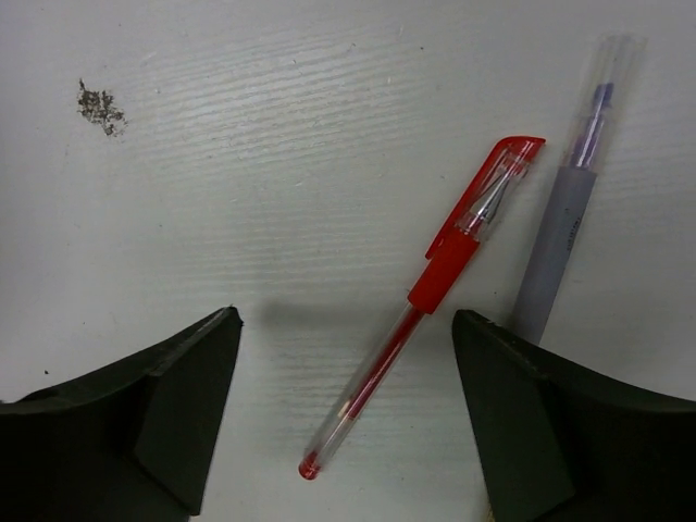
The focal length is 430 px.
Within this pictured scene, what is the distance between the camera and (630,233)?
135mm

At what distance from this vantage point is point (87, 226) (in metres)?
0.17

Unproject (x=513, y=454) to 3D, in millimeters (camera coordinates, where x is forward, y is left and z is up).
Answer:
(98, -39, -45)

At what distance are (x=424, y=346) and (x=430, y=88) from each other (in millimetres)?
88

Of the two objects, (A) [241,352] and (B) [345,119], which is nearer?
(B) [345,119]

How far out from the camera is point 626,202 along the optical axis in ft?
0.44

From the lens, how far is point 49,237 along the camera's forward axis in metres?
0.17

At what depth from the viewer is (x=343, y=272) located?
155mm

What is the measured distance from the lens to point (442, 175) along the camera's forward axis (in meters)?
0.14

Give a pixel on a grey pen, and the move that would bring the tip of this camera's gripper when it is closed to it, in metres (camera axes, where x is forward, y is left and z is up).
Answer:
(555, 250), offset (-0.011, -0.068, 0.024)

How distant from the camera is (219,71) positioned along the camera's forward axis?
14.9 centimetres

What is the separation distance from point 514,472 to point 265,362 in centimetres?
9.9

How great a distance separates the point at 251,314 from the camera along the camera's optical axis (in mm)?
164

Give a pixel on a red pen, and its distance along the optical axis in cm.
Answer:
(435, 287), 14.4 cm

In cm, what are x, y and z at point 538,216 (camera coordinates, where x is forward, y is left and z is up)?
(13.9, -6.4, 1.4)

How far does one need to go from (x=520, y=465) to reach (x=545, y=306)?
64mm

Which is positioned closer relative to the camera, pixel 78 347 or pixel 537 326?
pixel 537 326

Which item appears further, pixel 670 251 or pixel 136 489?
pixel 670 251

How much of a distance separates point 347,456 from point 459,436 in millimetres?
44
